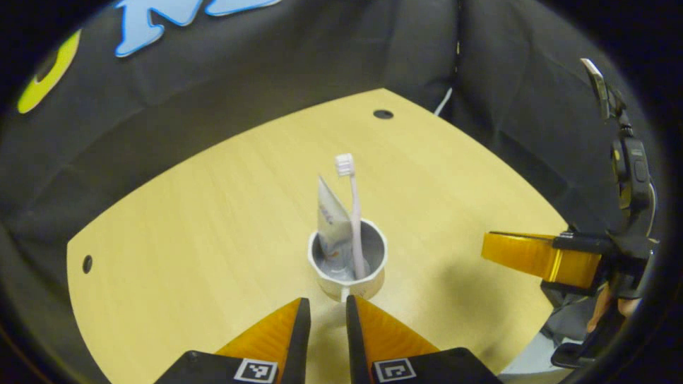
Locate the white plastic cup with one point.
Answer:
(347, 265)

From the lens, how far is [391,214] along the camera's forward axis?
14.61 inches

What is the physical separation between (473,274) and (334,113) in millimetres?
538

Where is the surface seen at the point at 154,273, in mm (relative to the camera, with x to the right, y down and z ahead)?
(-342, 164, 276)

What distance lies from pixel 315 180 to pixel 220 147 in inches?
11.11

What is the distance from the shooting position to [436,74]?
724mm

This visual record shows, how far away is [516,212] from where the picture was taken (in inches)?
15.14

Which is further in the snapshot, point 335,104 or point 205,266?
point 335,104

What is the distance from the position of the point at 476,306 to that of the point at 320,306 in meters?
0.241

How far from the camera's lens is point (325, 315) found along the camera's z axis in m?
0.258

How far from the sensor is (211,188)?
1.336ft

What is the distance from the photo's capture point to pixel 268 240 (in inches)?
13.29

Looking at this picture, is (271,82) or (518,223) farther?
(271,82)

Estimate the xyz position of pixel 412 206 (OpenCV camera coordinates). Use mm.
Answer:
(126, 28, 383)

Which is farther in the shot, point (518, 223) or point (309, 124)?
point (309, 124)

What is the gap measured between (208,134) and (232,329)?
53.0 centimetres

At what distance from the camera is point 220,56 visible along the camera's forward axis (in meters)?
0.379

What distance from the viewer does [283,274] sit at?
301 mm
